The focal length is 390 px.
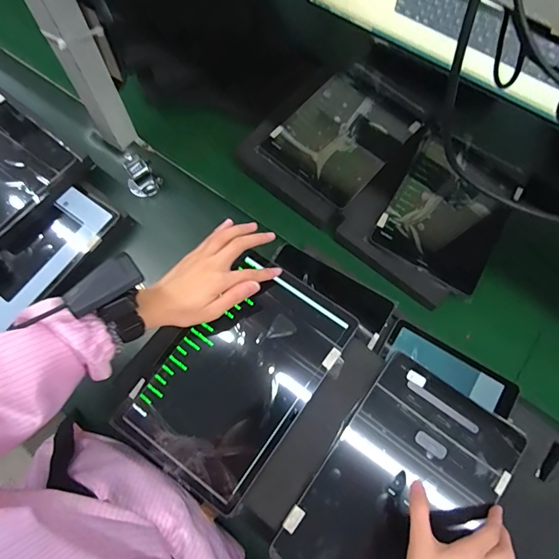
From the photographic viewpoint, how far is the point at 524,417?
0.47m

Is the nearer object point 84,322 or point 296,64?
point 84,322

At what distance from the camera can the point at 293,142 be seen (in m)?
0.60

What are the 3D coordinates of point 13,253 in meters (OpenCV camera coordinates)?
(-0.376, -0.036, 0.545)

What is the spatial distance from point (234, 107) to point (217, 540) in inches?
26.57

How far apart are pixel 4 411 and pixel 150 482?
0.16m

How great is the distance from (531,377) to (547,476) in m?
0.40

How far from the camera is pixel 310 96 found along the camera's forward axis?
0.63 meters

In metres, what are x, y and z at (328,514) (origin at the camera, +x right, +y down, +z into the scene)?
(0.049, 0.239, 0.390)

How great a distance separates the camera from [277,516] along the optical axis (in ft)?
1.28

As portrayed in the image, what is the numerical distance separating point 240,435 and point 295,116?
46.9cm

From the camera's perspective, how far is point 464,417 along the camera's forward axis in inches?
16.49

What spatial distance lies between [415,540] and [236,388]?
21.9 centimetres

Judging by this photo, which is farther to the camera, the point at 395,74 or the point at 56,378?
the point at 395,74

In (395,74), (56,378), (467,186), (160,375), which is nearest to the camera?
(56,378)

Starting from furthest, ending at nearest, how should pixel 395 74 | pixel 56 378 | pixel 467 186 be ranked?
pixel 395 74 → pixel 467 186 → pixel 56 378

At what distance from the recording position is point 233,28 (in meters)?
0.65

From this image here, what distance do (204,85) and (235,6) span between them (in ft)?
0.41

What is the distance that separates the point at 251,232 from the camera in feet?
1.39

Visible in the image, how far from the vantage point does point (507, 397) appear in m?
0.46

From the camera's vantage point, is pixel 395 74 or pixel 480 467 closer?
pixel 480 467

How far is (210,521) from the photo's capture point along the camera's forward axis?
0.41m

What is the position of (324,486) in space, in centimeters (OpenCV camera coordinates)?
(4.6, 21.4, 39.7)
